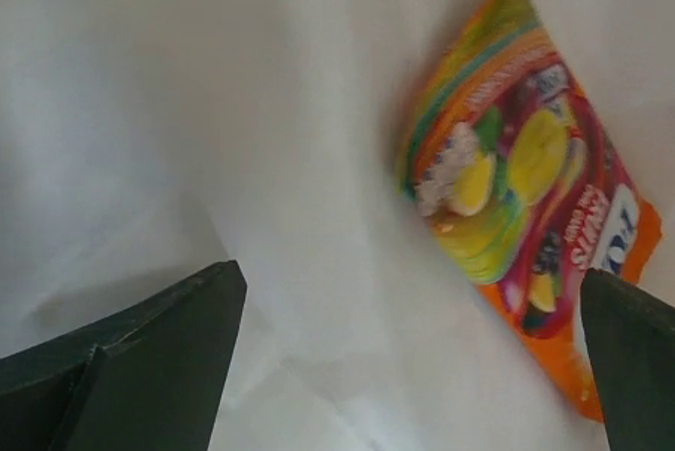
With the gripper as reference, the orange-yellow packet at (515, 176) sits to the right.
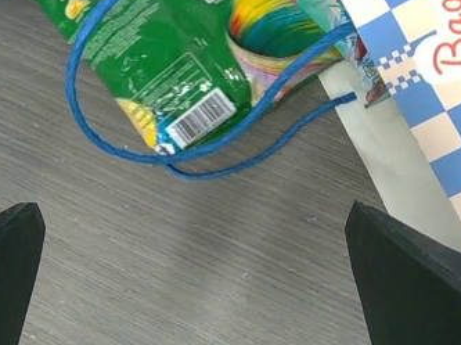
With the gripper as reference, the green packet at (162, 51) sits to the left.
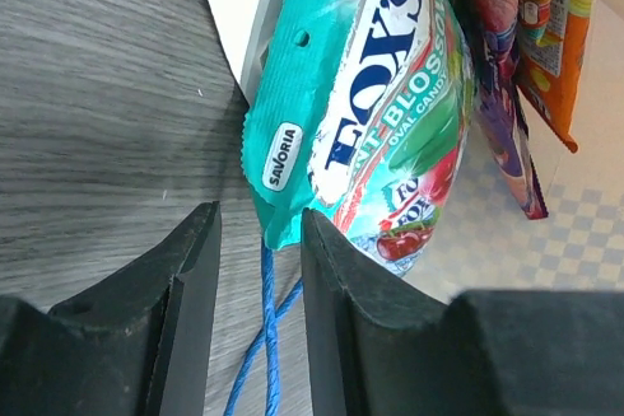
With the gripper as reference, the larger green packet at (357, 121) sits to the right.
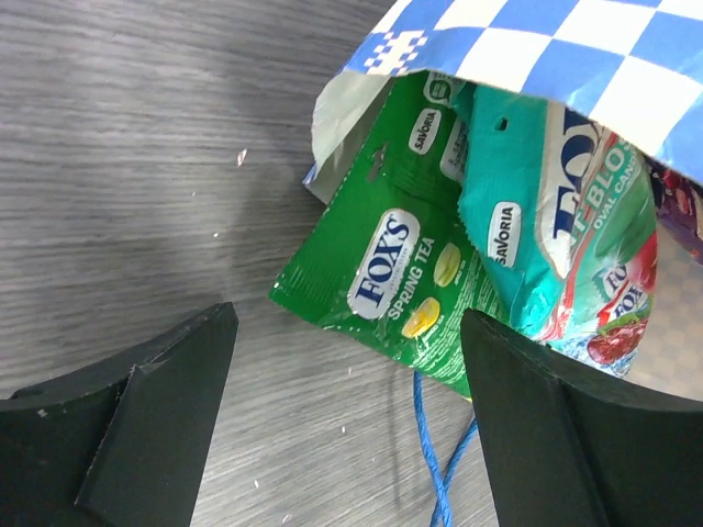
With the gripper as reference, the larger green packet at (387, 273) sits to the right.
